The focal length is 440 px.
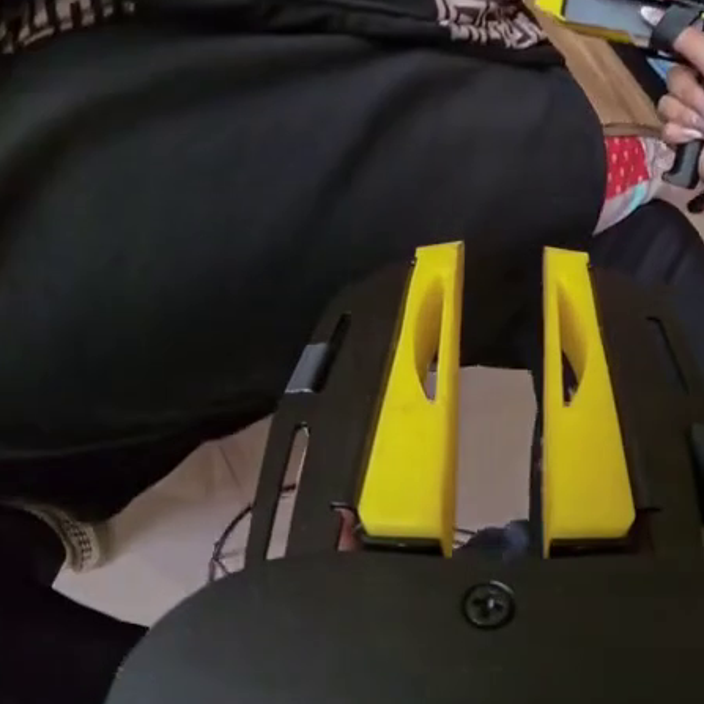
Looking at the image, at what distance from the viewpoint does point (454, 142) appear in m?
0.304

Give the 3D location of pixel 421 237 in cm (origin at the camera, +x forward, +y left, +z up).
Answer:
(30.5, -4.7, 8.0)

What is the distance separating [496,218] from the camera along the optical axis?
0.340 m

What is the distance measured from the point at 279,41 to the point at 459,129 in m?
0.149

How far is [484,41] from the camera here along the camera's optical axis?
301 millimetres

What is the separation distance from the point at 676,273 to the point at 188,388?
507mm

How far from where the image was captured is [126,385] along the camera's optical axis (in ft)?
0.787

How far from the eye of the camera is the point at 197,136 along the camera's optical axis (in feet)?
0.744

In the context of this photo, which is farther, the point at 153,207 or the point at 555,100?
the point at 555,100

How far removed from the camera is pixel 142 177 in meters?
0.216

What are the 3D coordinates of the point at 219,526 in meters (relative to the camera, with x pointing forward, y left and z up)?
(0.927, 0.291, -0.364)

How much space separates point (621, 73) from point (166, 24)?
64.7cm

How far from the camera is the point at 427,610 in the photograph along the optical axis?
54mm

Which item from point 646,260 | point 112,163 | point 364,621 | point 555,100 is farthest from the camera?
point 646,260

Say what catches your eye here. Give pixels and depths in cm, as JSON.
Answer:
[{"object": "shirt", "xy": [219, 229], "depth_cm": 23.8}]

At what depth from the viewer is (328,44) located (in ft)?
0.840

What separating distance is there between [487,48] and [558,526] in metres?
0.380

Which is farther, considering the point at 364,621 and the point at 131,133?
the point at 131,133
